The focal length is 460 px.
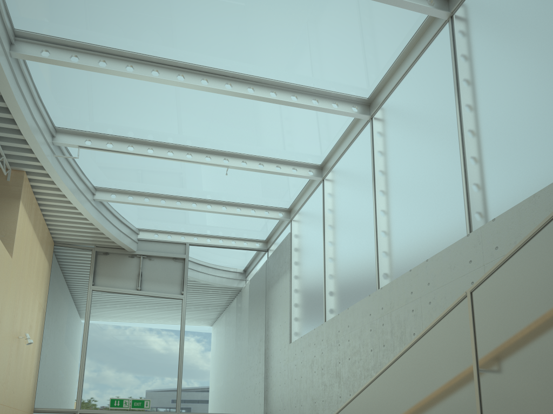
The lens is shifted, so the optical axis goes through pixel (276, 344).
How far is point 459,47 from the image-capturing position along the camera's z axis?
4706 mm

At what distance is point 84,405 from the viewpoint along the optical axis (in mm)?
9299

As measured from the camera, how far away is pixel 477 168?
14.2ft

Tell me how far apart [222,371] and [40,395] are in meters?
3.69

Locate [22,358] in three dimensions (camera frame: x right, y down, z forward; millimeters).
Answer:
(-4295, 249, 7772)

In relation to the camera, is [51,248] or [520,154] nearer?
[520,154]

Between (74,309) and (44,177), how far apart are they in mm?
3142

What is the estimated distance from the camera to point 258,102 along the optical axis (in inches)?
251

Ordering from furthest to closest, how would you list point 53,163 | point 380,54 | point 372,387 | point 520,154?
point 53,163, point 380,54, point 520,154, point 372,387

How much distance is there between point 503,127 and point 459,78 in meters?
1.02

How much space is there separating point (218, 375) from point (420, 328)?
612 cm

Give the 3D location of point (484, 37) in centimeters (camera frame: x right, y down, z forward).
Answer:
(198, -291, 435)

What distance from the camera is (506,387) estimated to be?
5.76 feet

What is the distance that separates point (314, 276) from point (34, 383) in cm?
572

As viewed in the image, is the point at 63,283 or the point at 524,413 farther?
the point at 63,283

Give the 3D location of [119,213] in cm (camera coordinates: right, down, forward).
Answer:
(-327, -272, 953)

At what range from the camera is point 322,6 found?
4947mm

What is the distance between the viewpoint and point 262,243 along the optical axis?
11245mm

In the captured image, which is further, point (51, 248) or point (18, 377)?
point (51, 248)

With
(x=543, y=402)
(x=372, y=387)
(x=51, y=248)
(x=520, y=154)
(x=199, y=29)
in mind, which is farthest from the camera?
(x=51, y=248)

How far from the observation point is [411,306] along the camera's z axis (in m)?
5.12

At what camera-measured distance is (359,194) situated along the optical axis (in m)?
6.66

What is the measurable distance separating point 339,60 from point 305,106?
702 mm
